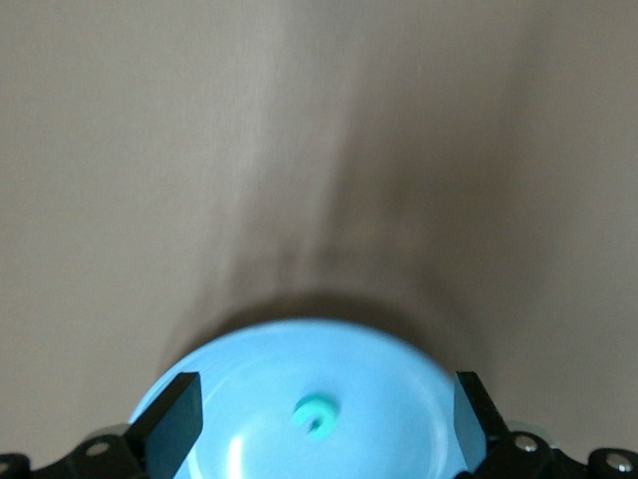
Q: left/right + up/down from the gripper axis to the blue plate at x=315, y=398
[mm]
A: Go 13 millimeters to the left and 46 millimeters down.
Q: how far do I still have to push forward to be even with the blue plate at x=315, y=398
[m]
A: Around 0.07 meters to go.
